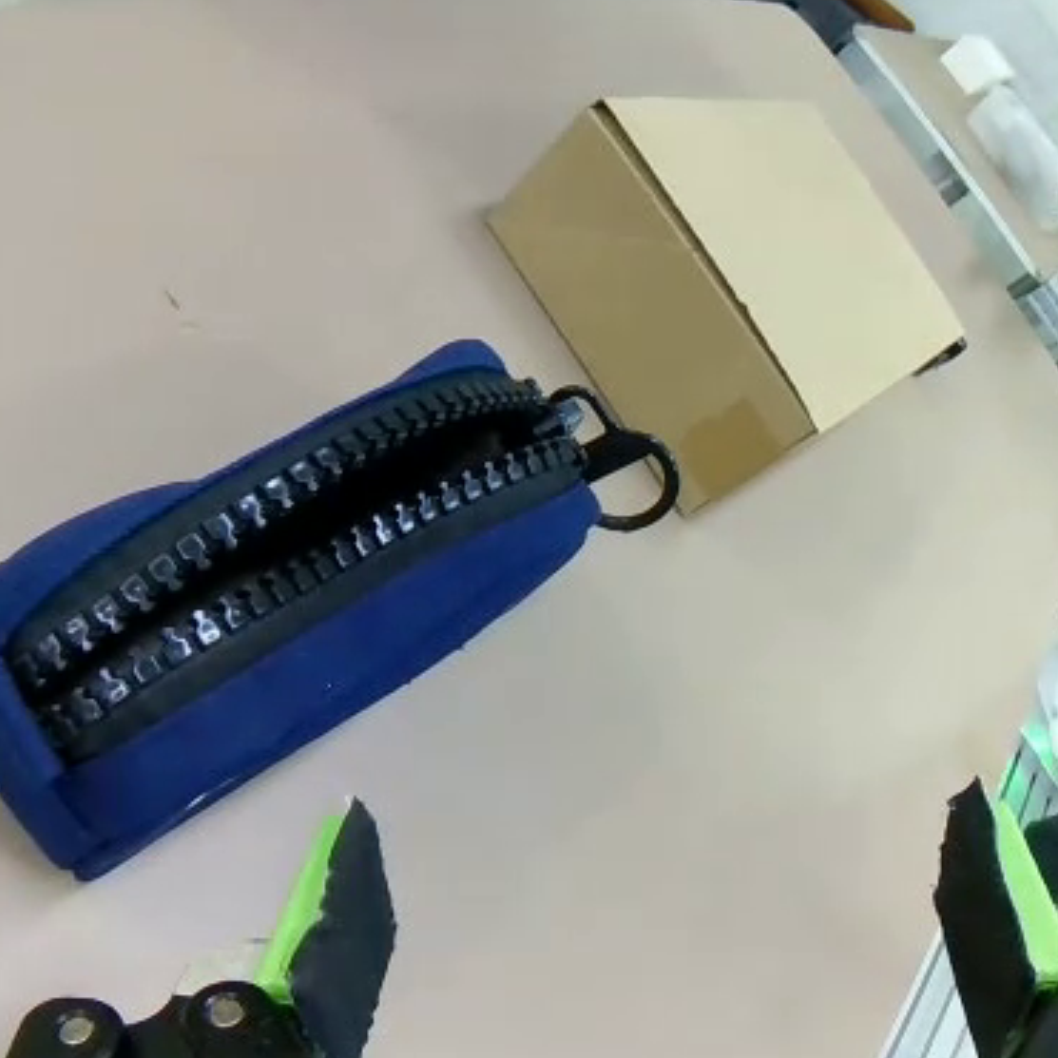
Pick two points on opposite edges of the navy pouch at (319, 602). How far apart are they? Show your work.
Physical span ≈ 7.0 cm
Endpoints: (233, 465), (379, 696)
Span in the image = √((379 − 233)² + (696 − 465)²) = 273 px
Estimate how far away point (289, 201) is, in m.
0.420
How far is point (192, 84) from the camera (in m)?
0.413
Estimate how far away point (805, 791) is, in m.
0.465
